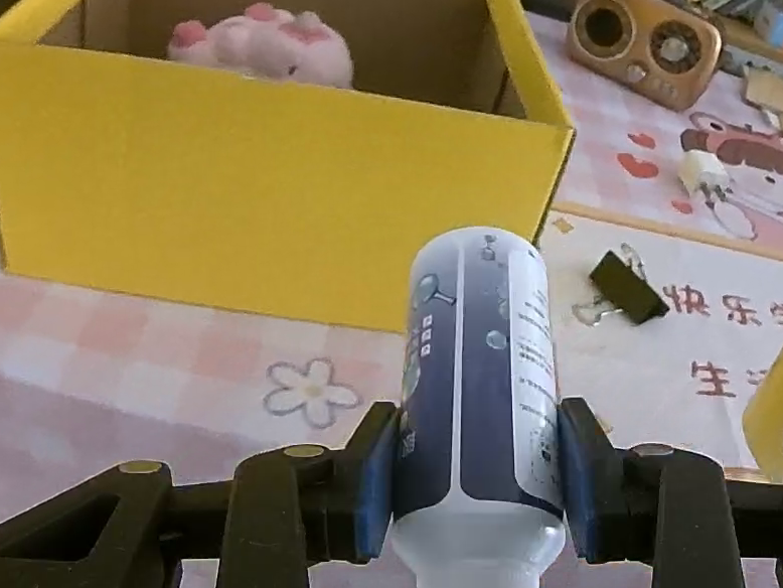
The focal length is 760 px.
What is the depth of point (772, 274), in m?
0.473
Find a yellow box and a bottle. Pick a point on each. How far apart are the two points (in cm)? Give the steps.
Yellow box: at (272, 165), depth ≈ 27.5 cm
Bottle: at (482, 388), depth ≈ 13.0 cm
Gap across the image ≈ 9.6 cm
Depth gap = 27.5 − 13.0 = 14.5 cm
Straight-line distance = √(gap across the image² + depth gap²) = √(9.6² + 14.5²) = 17.4 cm
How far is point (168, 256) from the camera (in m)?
0.297
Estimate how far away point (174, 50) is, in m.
0.380
